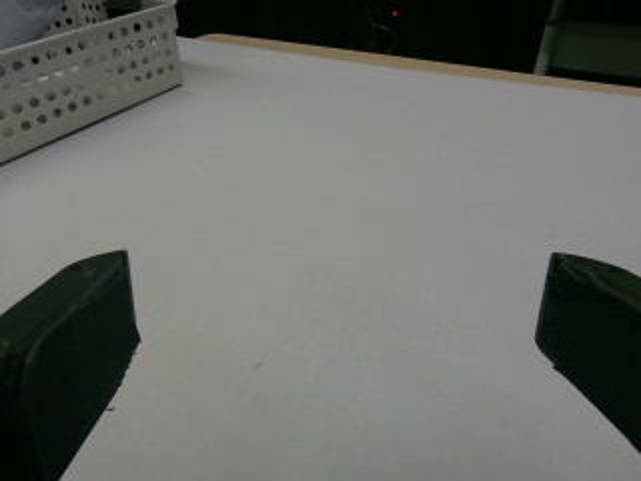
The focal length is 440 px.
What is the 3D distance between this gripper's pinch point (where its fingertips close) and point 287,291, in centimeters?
12.0

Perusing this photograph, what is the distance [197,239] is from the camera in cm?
26.7

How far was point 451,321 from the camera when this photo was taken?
0.688ft

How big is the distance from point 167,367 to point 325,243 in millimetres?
112

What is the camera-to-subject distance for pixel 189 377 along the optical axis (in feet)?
0.63

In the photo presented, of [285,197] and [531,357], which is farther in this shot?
[285,197]

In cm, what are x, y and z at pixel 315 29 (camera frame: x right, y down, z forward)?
(-2.4, -94.7, 194.5)

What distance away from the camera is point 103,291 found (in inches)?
2.78

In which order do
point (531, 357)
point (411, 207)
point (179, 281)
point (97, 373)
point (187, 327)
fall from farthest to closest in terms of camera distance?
point (411, 207) → point (179, 281) → point (187, 327) → point (531, 357) → point (97, 373)

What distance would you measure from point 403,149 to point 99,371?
0.30m

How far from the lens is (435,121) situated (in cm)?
37.7

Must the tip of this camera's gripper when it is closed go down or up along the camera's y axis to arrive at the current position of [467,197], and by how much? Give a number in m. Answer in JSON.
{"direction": "up", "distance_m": 0.034}

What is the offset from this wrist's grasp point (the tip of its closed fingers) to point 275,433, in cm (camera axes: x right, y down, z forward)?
(-2.0, 6.9, 5.7)

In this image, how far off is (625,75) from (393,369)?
5.398 ft

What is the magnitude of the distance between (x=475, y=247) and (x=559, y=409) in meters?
0.10

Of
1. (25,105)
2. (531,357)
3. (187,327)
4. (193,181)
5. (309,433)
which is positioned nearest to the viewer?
(309,433)

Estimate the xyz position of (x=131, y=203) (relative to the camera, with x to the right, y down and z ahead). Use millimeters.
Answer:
(-135, -27, 303)

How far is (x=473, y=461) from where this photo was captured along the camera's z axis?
15.9cm

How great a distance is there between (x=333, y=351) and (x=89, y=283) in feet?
0.47

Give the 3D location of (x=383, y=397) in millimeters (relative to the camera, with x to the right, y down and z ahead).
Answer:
(26, 65, 180)

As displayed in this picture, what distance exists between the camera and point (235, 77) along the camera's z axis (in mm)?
499

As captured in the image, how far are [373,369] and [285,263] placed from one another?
82 mm

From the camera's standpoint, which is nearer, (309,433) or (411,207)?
(309,433)

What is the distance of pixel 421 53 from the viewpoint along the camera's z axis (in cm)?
190.2

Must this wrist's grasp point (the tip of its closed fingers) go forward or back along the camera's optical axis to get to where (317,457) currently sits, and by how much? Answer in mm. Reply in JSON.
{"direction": "forward", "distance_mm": 50}

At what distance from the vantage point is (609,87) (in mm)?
446

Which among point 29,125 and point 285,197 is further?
point 29,125
